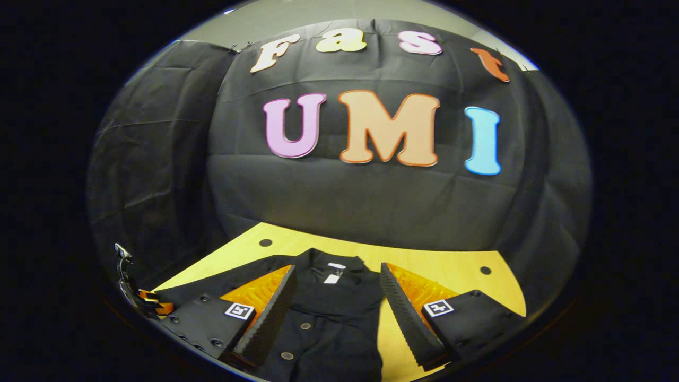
Prompt: Point to the collar, then give the depth in cm. Answer 'N/A' if you can't see it.
Response: (331, 268), 49 cm

Prompt: depth of the garment near (323, 328)
Round it. Answer 'N/A' if you can't see it.
Response: I'd estimate 28 cm.

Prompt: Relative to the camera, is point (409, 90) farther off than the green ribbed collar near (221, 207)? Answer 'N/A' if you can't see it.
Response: N/A

